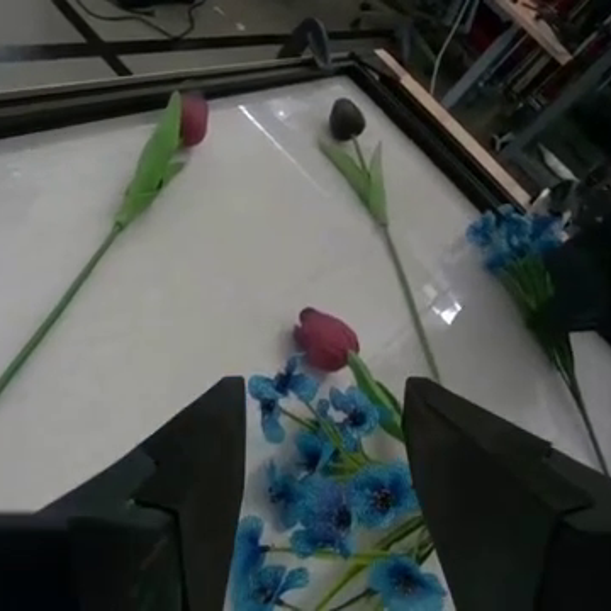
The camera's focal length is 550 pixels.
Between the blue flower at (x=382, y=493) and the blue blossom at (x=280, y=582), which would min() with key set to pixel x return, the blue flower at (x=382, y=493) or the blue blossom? The blue blossom.
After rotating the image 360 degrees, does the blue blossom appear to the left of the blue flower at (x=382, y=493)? Yes.
